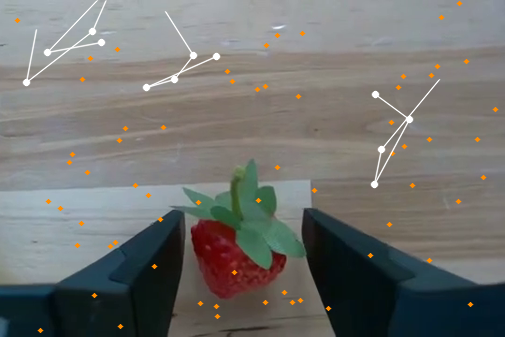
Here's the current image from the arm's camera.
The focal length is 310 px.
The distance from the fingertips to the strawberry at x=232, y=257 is 2 cm.
